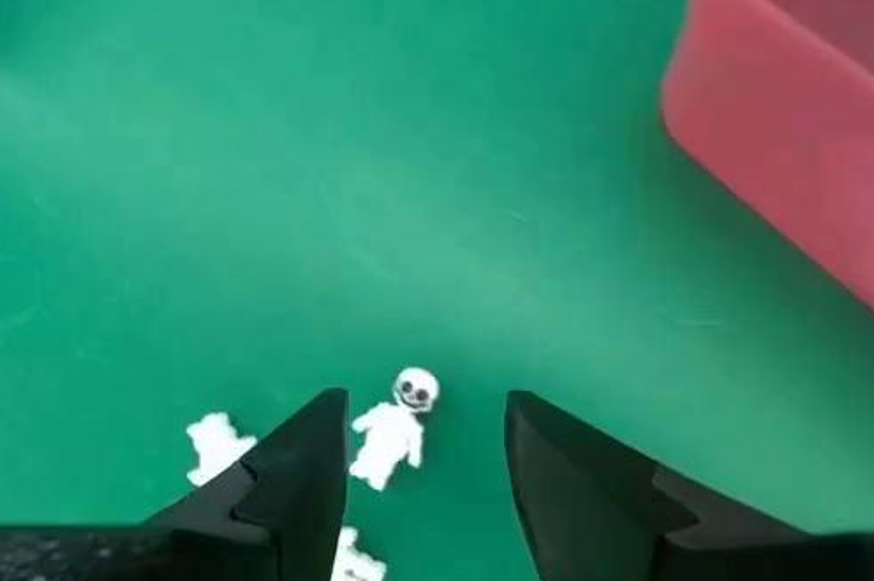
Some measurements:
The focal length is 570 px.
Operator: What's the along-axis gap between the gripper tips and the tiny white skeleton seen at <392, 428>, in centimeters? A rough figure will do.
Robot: 4cm.
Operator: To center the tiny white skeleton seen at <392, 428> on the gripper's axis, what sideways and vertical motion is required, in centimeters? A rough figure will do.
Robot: 1cm left and 3cm down.
